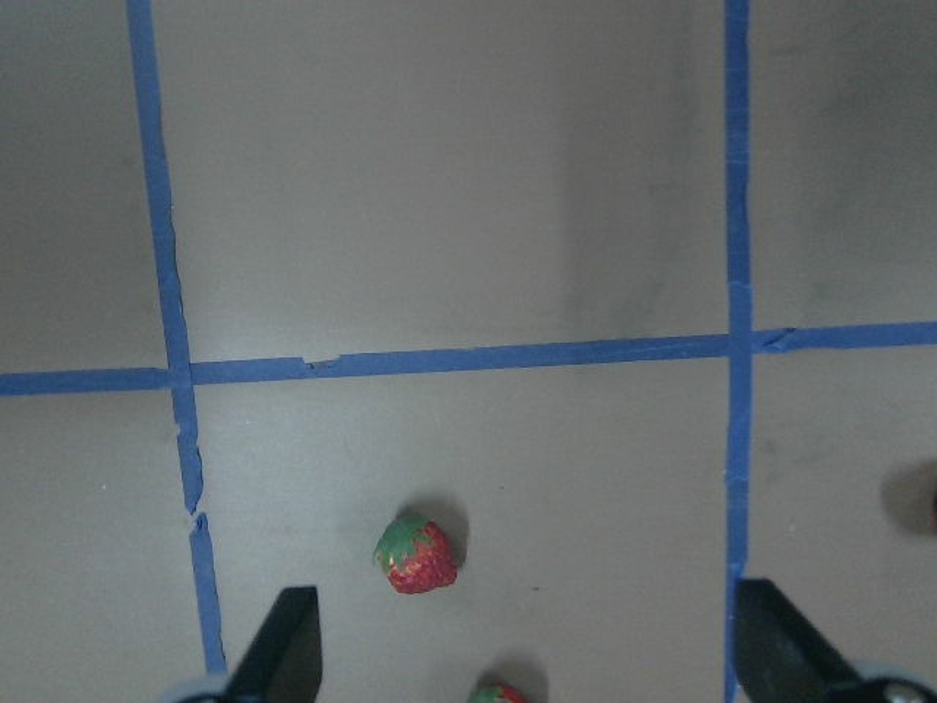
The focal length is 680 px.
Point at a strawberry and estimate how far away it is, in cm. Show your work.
Pixel: (415, 555)
Edges: (401, 517), (423, 590)
Apparent size = sqrt((423 - 401)^2 + (590 - 517)^2) = 76 px
Physical size: about 3.1 cm
Distance = focal length * physical size / apparent size = 680 * 3.1 / 76 = 27.7 cm
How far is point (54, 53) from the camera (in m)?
0.275
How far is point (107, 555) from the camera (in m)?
0.309
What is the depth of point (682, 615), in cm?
31.4
